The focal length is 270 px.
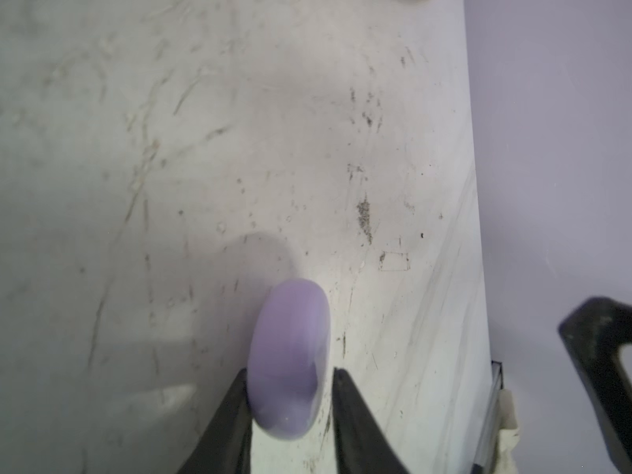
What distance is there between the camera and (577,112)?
1.325ft

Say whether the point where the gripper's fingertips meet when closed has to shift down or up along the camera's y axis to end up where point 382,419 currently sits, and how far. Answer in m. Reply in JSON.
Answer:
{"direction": "down", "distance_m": 0.064}

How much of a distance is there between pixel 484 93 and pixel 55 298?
57.6 cm

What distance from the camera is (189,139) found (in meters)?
0.086

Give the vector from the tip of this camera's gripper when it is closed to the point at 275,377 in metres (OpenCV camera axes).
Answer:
(-0.003, -0.013, -0.019)

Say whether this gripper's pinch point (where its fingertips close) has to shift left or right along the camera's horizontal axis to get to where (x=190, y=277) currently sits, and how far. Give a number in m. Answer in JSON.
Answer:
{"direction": "left", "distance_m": 0.034}

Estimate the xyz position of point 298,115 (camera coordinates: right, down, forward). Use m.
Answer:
(-0.009, -0.054, 0.127)

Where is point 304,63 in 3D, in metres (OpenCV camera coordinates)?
(-0.006, -0.081, 0.132)

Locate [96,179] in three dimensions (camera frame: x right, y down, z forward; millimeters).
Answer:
(-59, -14, 66)

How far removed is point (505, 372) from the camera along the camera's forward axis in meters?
0.538

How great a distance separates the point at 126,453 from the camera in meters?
0.071

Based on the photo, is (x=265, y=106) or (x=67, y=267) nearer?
(x=67, y=267)

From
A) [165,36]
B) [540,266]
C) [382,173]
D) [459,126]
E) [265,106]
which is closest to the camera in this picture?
[165,36]

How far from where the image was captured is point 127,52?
7.2cm

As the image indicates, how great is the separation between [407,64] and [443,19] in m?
0.150

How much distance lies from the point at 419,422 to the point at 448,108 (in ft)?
1.028

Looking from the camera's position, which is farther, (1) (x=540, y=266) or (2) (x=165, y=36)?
(1) (x=540, y=266)

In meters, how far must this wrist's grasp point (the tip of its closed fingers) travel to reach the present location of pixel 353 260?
0.082

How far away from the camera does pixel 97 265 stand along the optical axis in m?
0.066

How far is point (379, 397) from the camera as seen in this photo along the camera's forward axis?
0.181m

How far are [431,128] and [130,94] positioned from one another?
273mm

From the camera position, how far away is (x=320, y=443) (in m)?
0.135

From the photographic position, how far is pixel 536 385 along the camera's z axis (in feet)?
1.677

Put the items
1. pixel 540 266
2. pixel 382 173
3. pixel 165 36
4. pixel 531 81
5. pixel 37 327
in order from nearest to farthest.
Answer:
pixel 37 327 < pixel 165 36 < pixel 382 173 < pixel 531 81 < pixel 540 266

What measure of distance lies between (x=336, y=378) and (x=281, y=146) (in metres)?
0.089

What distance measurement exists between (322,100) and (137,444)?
0.152 metres

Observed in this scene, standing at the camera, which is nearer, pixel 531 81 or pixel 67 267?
pixel 67 267
